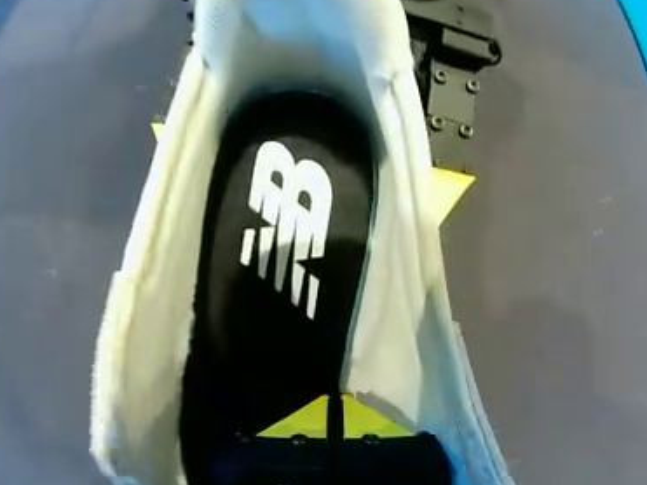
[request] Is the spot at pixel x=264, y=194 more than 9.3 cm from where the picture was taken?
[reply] yes
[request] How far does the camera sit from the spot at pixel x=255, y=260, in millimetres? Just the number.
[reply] 125
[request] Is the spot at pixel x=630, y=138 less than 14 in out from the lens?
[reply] yes
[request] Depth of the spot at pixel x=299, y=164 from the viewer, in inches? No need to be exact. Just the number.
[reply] 5
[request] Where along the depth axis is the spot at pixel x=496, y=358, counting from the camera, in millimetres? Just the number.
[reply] 160
